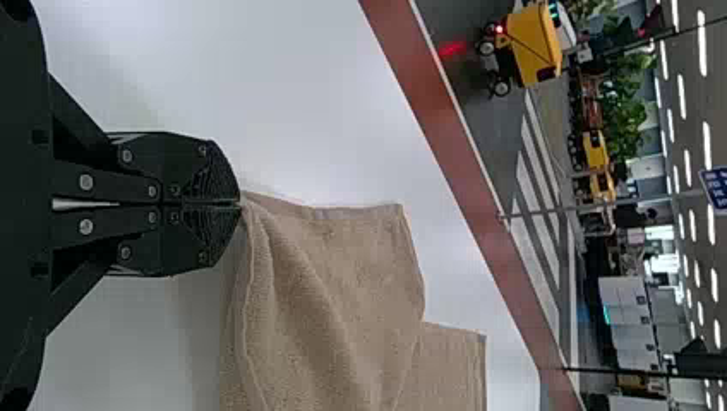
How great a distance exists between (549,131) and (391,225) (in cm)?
773.4

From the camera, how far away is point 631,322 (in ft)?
22.766

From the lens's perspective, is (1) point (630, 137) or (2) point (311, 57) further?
(1) point (630, 137)

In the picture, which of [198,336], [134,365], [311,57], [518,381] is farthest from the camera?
[518,381]

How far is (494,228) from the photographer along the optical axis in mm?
3534

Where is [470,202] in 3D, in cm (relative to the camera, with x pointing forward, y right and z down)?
(308.4, 88.8, -0.8)

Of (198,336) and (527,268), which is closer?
(198,336)

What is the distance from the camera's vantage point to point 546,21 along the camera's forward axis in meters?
3.697

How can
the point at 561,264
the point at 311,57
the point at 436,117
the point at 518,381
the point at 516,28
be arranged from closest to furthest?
the point at 311,57
the point at 518,381
the point at 436,117
the point at 516,28
the point at 561,264

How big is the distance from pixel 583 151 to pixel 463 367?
9.289 m

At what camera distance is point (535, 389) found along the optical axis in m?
0.850

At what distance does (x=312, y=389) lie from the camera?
29.9 cm

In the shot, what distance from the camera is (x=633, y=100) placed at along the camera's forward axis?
9411 mm

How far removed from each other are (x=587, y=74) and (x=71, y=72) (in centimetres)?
1253.6

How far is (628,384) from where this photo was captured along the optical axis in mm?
5928

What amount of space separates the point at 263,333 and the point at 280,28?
27.1 cm

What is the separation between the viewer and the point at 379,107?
1.559ft

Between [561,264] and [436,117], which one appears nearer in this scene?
[436,117]

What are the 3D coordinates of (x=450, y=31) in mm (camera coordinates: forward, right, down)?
(3437, 803, -1606)

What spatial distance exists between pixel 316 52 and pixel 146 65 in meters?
0.185

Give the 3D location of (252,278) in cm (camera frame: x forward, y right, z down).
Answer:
(26.7, -8.0, 5.4)

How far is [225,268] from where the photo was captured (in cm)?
26.1

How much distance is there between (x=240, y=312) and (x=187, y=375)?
0.050m
